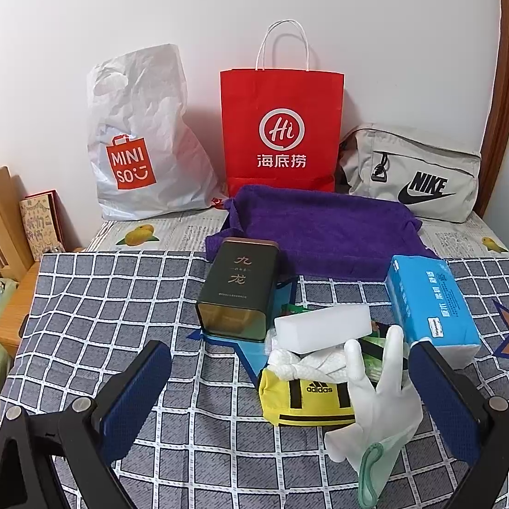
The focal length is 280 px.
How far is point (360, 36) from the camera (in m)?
0.478
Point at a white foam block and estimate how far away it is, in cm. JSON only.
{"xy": [317, 329], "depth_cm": 24.7}
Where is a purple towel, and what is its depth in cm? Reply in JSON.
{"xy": [335, 236], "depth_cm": 49.5}
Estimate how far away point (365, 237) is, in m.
0.496
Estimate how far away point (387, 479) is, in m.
0.197
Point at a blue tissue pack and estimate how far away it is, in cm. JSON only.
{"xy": [430, 307], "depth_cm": 30.3}
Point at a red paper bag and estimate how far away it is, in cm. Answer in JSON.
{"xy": [281, 119], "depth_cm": 48.2}
